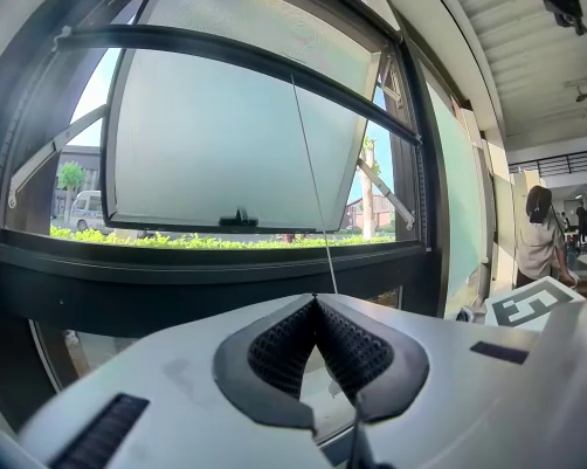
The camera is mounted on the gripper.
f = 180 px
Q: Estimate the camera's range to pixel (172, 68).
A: Depth: 11.6 inches.
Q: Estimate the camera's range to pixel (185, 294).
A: Depth: 7.2 inches.
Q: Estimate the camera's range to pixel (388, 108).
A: Depth: 18.7 inches.
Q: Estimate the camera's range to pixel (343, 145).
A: Depth: 23.4 inches.
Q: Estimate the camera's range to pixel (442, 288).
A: Depth: 15.5 inches.
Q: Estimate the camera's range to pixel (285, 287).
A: Depth: 9.2 inches.
